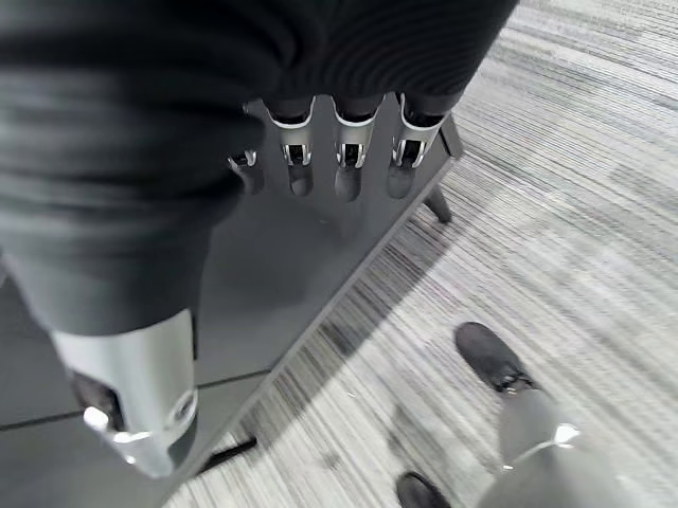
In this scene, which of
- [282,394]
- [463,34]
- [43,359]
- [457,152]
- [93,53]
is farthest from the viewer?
[282,394]

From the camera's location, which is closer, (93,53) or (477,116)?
(93,53)

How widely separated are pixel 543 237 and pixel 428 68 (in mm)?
572

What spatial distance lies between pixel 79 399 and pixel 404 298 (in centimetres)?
60.2

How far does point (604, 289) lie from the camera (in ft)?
1.62

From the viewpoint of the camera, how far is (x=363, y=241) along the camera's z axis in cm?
45.7

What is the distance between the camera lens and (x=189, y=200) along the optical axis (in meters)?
0.06

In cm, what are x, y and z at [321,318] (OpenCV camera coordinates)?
(-0.3, 7.7, 53.3)

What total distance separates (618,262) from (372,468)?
521 millimetres

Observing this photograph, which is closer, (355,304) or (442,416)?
(442,416)

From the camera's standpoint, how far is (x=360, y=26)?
0.06 metres

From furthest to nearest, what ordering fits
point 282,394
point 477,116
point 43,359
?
point 282,394
point 477,116
point 43,359

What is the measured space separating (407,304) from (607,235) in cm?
32.2

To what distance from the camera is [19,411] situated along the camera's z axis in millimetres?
272

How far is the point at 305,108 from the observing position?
5.36 inches

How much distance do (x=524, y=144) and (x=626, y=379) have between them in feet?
1.31

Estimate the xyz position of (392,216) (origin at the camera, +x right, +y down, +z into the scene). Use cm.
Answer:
(9.6, -7.5, 46.2)

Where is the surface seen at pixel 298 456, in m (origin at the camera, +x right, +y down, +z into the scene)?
(-0.052, 0.385, 0.687)

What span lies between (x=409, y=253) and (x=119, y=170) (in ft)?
2.06

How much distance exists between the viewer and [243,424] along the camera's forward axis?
0.78m

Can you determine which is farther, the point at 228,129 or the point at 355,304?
the point at 355,304

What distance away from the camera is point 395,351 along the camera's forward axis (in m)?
0.62

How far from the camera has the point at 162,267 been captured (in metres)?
0.07
